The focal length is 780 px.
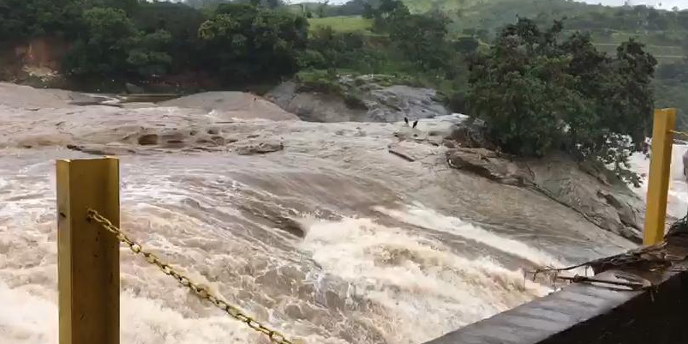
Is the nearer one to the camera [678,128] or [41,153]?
[41,153]

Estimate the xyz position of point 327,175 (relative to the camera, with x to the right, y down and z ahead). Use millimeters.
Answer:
(-223, 47, 10695)

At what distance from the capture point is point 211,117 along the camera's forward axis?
53.6 ft

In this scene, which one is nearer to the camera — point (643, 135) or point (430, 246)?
point (430, 246)

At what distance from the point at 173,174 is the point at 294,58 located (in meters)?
14.8

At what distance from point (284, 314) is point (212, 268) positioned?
770 millimetres

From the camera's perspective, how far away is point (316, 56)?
24023mm

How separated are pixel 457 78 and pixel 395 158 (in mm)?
13665

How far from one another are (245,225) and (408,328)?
221 centimetres

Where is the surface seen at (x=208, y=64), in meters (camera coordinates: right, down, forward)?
(-4.18, -3.31, 24.13)

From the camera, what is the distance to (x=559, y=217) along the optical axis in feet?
37.6

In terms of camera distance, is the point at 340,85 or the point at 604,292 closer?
the point at 604,292

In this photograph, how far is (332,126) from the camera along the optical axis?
15.2m

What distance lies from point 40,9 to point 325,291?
19705mm

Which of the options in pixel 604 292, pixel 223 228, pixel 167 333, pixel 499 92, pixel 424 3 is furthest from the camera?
pixel 424 3

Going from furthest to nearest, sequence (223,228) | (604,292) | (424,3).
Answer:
(424,3) → (223,228) → (604,292)

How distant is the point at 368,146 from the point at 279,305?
726 cm

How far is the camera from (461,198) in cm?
1134

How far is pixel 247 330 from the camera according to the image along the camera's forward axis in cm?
547

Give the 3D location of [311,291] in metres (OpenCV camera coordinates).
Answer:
(-0.27, 1.01, 6.60)

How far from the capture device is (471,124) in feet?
49.3

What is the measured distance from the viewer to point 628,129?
49.7 ft

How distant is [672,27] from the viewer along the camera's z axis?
3606 cm
